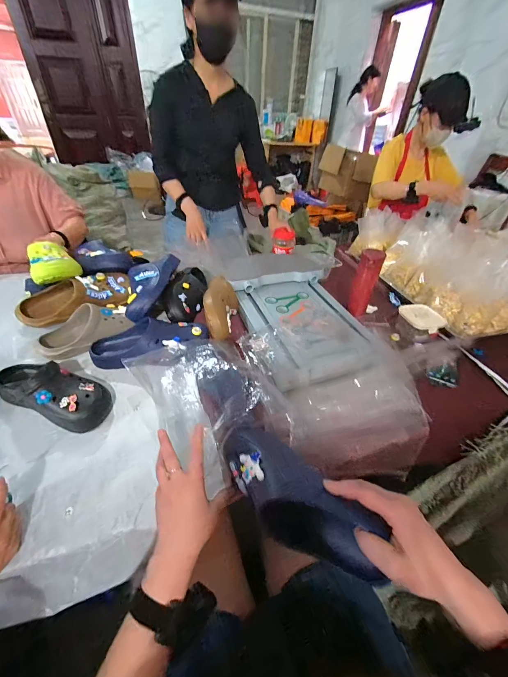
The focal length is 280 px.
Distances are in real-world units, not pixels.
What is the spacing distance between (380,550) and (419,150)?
1805mm

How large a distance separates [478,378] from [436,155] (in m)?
1.335

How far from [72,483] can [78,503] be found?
39 millimetres

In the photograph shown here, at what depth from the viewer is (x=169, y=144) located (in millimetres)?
1141

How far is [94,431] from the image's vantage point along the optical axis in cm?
57.7

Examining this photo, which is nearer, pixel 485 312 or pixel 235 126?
pixel 485 312

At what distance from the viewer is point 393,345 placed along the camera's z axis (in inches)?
33.22

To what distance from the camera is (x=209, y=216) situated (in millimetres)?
1271

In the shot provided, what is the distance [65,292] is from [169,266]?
282mm

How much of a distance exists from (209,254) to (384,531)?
1.111m

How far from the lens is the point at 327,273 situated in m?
1.123

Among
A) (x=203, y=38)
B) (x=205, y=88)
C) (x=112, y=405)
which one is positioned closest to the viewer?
(x=112, y=405)

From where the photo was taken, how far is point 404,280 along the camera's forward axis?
1.044 m

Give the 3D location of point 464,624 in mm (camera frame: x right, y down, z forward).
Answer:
(202, 273, 272)

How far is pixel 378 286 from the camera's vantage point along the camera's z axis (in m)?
1.066

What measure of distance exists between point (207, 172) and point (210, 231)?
235mm

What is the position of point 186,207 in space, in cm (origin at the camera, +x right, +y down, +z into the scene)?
(-27.6, -53.3, 116.1)

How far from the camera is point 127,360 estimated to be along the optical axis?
0.661 meters

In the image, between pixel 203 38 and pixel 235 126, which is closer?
pixel 203 38

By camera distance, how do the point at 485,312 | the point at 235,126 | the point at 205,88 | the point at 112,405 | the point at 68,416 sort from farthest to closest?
the point at 235,126 > the point at 205,88 > the point at 485,312 > the point at 112,405 > the point at 68,416

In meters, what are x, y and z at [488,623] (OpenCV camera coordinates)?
(0.221, 0.268, 0.268)

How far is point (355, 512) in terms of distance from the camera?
1.071 feet

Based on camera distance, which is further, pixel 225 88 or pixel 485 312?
pixel 225 88
